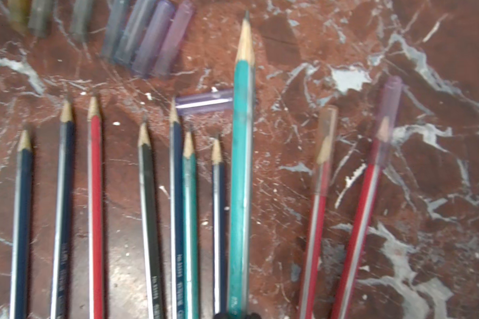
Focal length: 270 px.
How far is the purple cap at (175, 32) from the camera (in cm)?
15.8
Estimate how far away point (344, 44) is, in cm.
15.7
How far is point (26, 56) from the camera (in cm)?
18.0
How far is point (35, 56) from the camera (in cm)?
17.9
